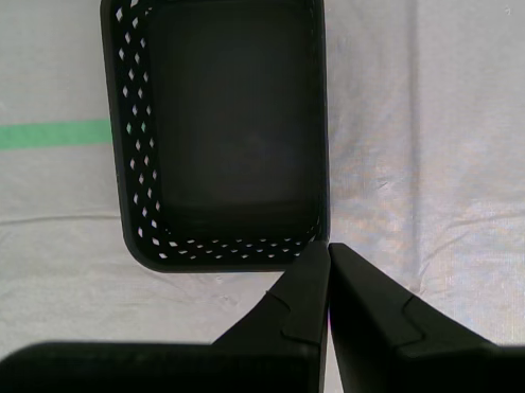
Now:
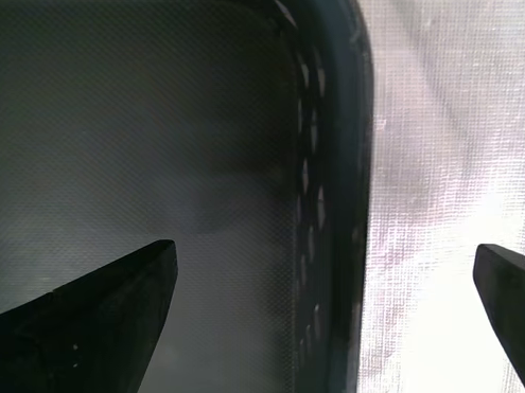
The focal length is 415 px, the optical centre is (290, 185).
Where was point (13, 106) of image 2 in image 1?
[209, 39]
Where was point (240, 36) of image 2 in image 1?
[290, 9]
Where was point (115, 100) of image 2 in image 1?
[245, 35]
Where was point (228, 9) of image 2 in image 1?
[286, 0]
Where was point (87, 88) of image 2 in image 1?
[236, 31]
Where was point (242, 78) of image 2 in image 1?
[291, 24]
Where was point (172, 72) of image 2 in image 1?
[266, 24]
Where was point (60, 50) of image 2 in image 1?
[228, 18]
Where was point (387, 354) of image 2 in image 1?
[356, 143]
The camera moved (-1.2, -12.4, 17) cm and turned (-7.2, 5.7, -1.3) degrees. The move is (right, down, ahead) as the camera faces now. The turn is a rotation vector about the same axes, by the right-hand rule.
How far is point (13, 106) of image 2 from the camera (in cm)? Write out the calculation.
In image 1: (209, 39)
Lens distortion: small
Without the rotation = (209, 39) rotated by (7.2, -5.7, 1.3) degrees = (163, -30)
Shift in x = 163 - 13 = 150 px
Pixels from centre = 163 - 290 = -127 px
Depth = (focal length * move right - pixels from centre * move ahead) / shift = (415 * (-1.2) - (-127) * 17) / 150 = (-498 - (-2159)) / 150 = 1661 / 150 = 11.1 cm
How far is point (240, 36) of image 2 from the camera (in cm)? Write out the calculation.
In image 1: (290, 9)
Lens distortion: small
Without the rotation = (290, 9) rotated by (7.2, -5.7, 1.3) degrees = (252, -58)
Shift in y = -58 - 36 = -94 px
Pixels from centre = -58 - 185 = -243 px
Depth = (focal length * move down - pixels from centre * move ahead) / shift = (415 * (-12.4) - (-243) * 17) / (-94) = (-5146 - (-4131)) / (-94) = -1015 / (-94) = 10.8 cm
